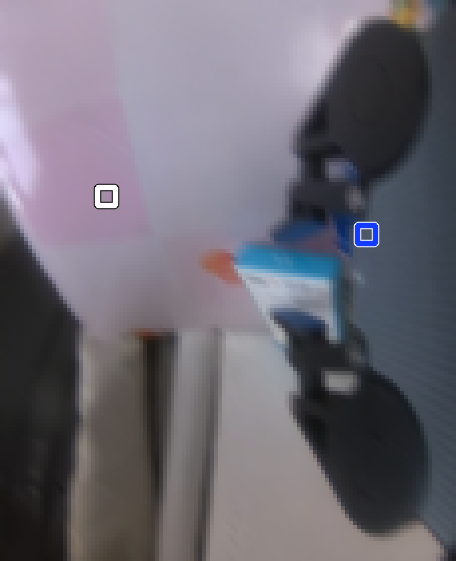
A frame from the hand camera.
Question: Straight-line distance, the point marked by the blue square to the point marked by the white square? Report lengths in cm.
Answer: 15.9 centimetres.

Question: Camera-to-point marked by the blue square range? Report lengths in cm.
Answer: 5.5 centimetres.

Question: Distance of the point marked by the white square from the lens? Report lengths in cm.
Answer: 15.7 centimetres.

